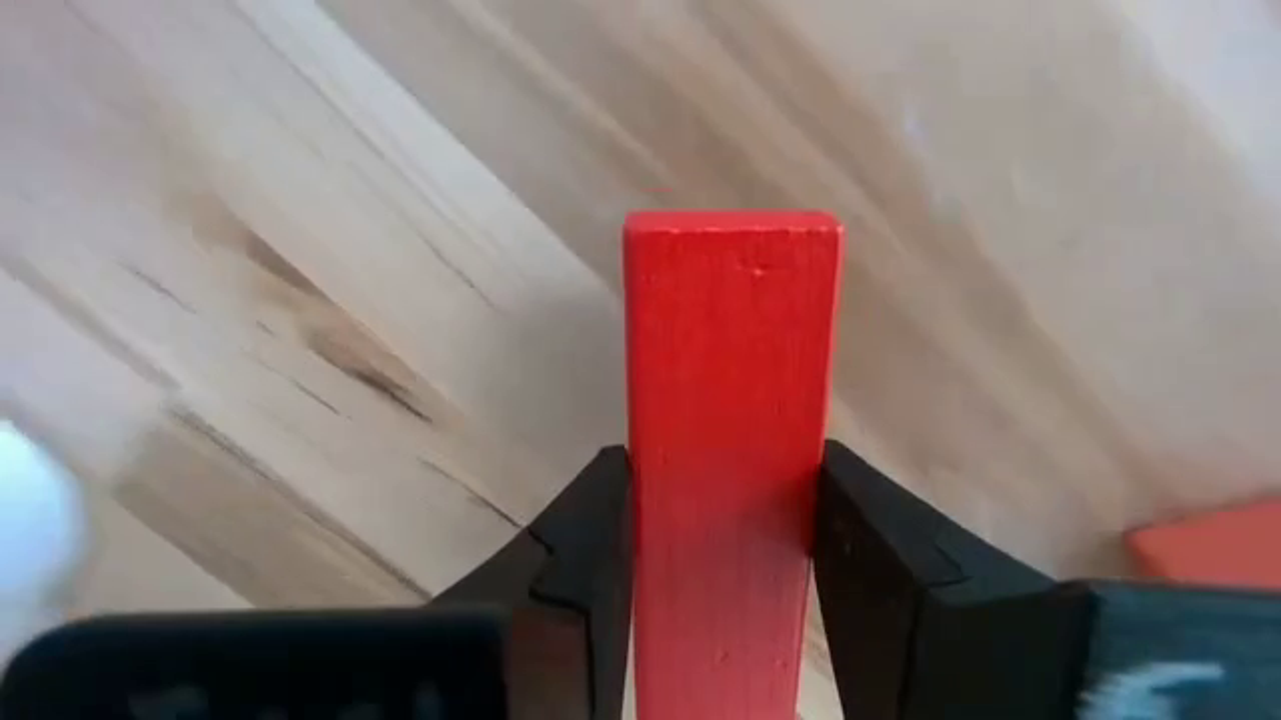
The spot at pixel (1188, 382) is 0 cm above the table.
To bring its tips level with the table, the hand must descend 2 cm.
